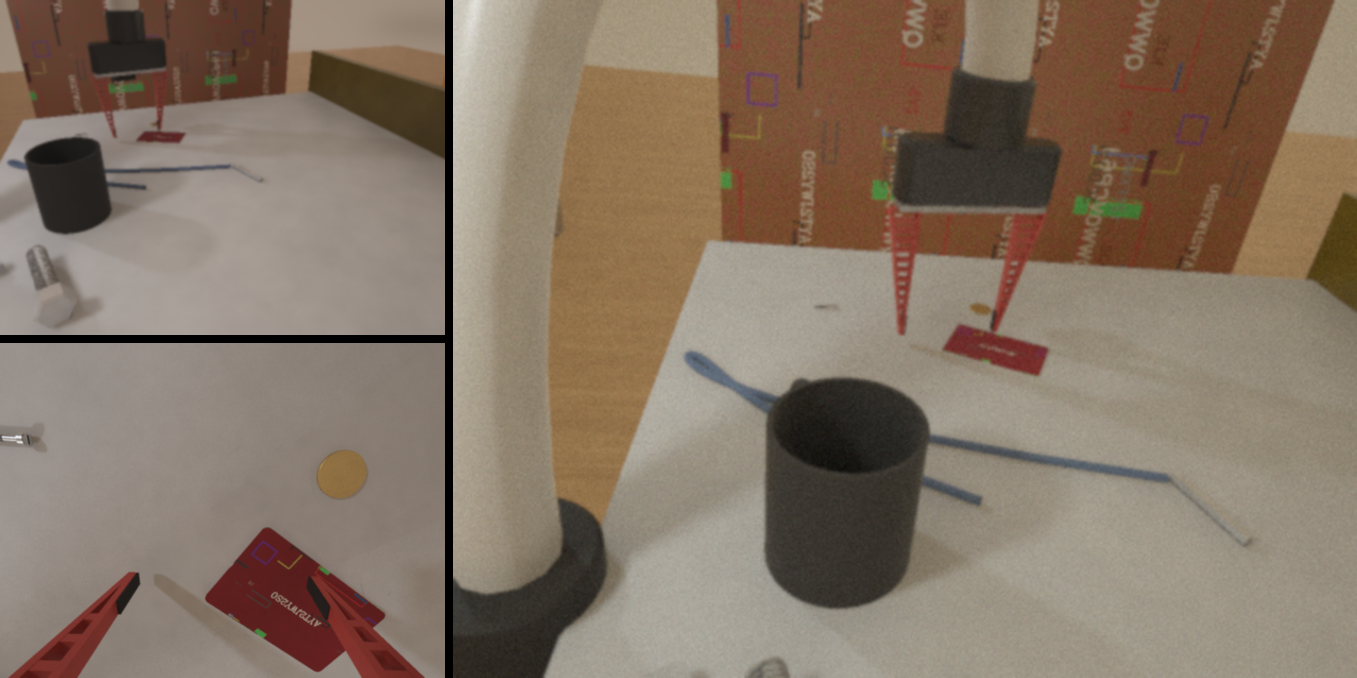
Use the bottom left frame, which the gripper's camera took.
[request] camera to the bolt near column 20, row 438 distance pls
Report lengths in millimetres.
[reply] The camera sees the bolt near column 20, row 438 at a depth of 86 mm.
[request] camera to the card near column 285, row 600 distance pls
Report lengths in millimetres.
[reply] The camera sees the card near column 285, row 600 at a depth of 110 mm.
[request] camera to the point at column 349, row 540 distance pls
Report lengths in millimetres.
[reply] The camera sees the point at column 349, row 540 at a depth of 101 mm.
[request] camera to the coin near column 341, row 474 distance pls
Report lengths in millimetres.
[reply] The camera sees the coin near column 341, row 474 at a depth of 90 mm.
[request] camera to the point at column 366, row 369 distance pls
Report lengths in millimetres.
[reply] The camera sees the point at column 366, row 369 at a depth of 81 mm.
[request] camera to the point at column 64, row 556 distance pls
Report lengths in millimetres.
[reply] The camera sees the point at column 64, row 556 at a depth of 107 mm.
